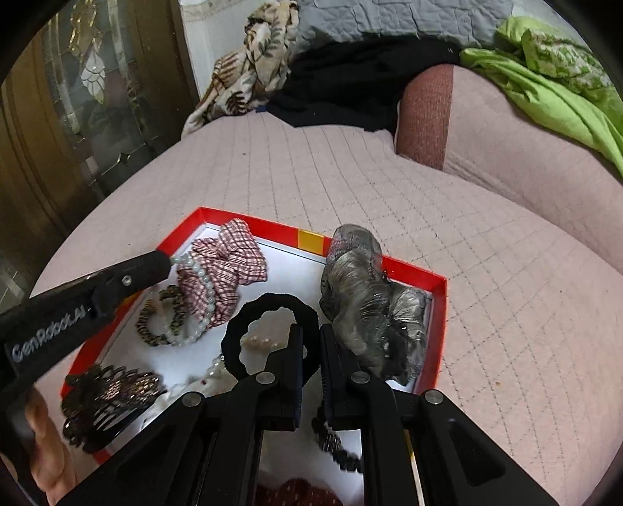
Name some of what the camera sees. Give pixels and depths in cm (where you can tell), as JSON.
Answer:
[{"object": "red checked scrunchie", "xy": [230, 265], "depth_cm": 19.3}, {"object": "dark hair comb", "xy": [109, 393]}, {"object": "green cloth", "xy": [545, 90]}, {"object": "box", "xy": [437, 311], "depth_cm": 16.5}, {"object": "grey sheer scrunchie", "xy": [370, 307], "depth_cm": 11.4}, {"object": "leopard hair tie", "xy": [159, 331]}]

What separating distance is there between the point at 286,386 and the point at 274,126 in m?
0.51

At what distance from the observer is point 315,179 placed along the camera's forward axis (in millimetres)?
322

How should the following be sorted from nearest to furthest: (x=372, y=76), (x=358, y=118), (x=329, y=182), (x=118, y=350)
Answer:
(x=118, y=350), (x=329, y=182), (x=372, y=76), (x=358, y=118)

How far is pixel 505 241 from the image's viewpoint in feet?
0.75

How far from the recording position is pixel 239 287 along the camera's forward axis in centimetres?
20.3

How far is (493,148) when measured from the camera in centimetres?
28.1

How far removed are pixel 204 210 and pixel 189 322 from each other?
0.13 meters

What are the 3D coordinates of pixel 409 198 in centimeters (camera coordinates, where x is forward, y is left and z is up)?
(28.9, -13.6, 9.4)

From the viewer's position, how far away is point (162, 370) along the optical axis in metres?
0.16

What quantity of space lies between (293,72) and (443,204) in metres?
0.48

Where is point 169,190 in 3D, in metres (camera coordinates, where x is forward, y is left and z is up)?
(0.349, 0.238, 0.135)

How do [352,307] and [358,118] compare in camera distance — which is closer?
[352,307]

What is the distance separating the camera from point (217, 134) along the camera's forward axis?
0.48 meters

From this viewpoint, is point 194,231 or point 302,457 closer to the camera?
point 302,457

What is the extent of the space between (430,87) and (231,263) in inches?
17.77

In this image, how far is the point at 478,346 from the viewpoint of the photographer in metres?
0.16

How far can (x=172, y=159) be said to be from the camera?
447mm
